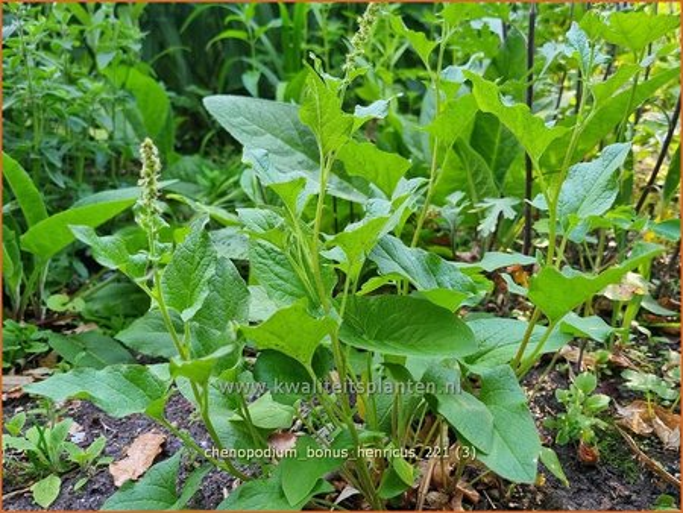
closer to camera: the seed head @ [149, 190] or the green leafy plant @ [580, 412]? The seed head
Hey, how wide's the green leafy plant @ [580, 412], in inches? 1.8 inches
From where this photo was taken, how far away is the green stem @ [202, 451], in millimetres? 948 millimetres
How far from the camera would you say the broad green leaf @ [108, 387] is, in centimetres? 91.8 centimetres
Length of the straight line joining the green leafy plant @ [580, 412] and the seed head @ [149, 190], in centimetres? 42.3 centimetres
